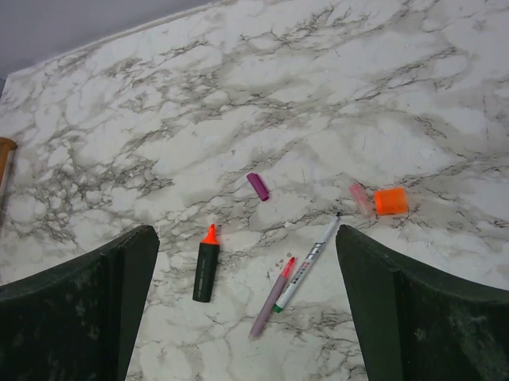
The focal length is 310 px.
1. If the pinkish pen seen at (272, 296) is pushed straight away from the pale pink cap seen at (359, 198), which way does the pinkish pen seen at (272, 296) slide in the image, right or left?
Left
2. After rotating the picture a whole turn, is the pale pink cap seen at (359, 198) on the left or right of the pinkish pen seen at (272, 296)?
Right
